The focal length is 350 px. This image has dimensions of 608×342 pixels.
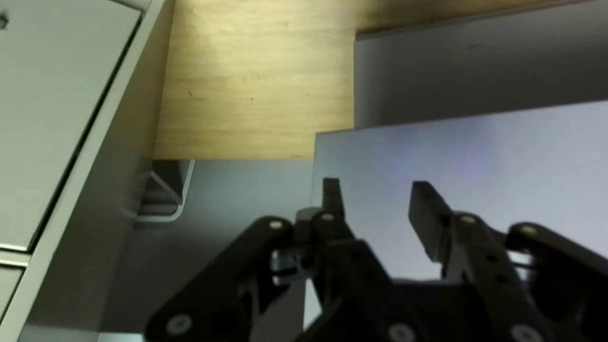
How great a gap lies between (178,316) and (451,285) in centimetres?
7.1

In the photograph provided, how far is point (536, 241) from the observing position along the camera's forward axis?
11.2 centimetres

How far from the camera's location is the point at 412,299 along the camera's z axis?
8.8cm

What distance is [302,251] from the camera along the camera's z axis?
0.387 feet

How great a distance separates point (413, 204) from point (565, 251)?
0.07 meters

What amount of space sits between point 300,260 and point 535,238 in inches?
3.02

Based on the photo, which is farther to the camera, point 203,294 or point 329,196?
point 329,196

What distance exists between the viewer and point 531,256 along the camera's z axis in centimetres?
11.3

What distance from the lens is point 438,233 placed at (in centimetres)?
13.5

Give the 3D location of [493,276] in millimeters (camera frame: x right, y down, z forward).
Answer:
(48, 26, 89)

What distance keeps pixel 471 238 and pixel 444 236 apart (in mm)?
21

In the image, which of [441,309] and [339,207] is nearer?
[441,309]

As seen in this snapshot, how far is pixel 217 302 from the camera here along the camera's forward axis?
8.5 centimetres

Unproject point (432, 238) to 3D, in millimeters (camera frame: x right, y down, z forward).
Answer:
(51, 27, 141)

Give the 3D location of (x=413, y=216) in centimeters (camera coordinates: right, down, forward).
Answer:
(5.2, 2.1, 16.7)

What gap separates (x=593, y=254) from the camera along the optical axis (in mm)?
106

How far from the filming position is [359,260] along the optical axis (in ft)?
0.31

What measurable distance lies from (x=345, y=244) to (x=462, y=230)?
44mm

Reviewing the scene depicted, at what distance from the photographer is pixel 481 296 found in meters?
0.08

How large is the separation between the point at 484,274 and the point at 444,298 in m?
0.01
